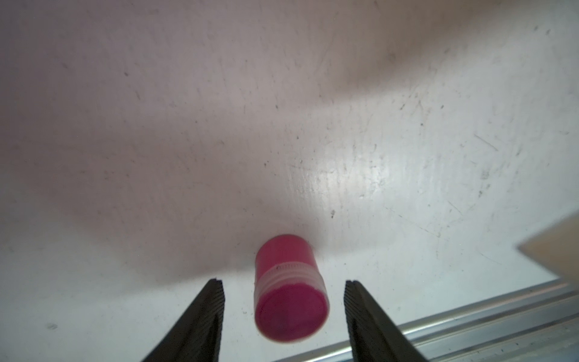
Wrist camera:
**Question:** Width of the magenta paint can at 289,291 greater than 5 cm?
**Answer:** no

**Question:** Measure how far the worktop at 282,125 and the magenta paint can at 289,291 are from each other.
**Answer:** 6.7 cm

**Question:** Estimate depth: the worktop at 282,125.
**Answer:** 9.4 cm

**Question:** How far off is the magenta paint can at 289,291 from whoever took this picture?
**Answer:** 8.4 cm

